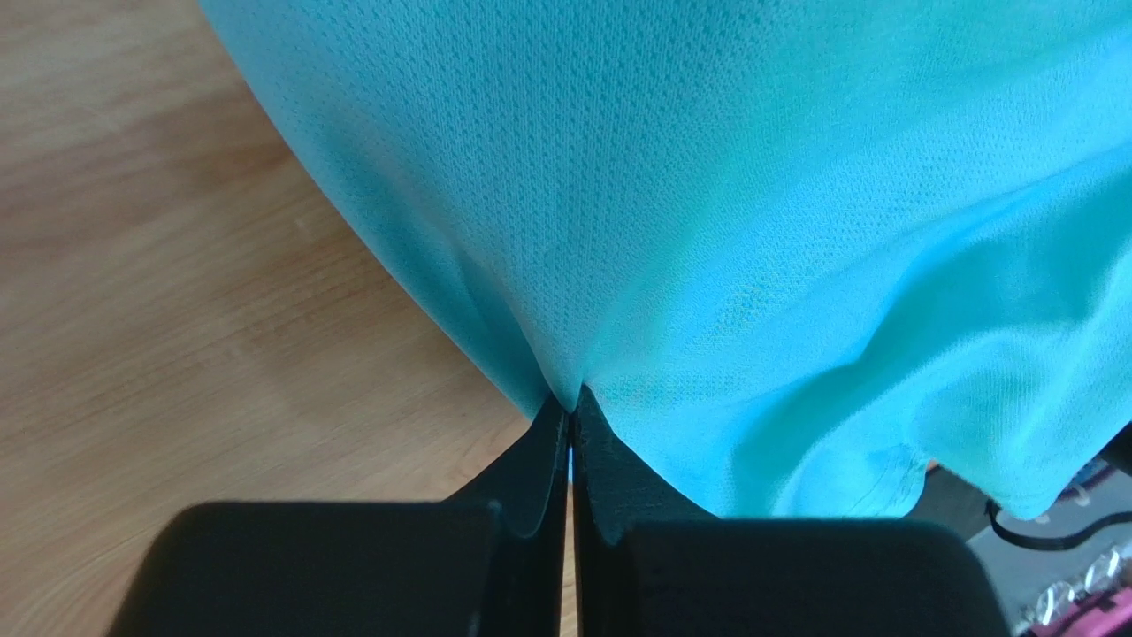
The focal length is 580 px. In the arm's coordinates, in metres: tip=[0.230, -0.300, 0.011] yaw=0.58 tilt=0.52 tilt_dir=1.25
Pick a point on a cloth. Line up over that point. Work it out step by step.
Cloth: at (745, 226)
Going straight down, the gripper lands at: (571, 397)
Gap right in the image ≈ 0.045 m
Gap up in the image ≈ 0.041 m
Image right, in the arm's axes = (cos(yaw), sin(yaw)) = (cos(0.58), sin(0.58)) = (0.836, 0.548)
Image up, in the arm's axes = (-sin(yaw), cos(yaw)) = (-0.548, 0.836)
Move = gap right · image right + gap up · image up = 0.045 · (0.836, 0.548) + 0.041 · (-0.548, 0.836) = (0.015, 0.059) m
Target = tip + move = (0.230, -0.300) + (0.015, 0.059) = (0.245, -0.241) m
Distance to move = √(0.015² + 0.059²) = 0.061 m
Lined up already (within 0.02 m)? 0.061 ≥ 0.02, so no
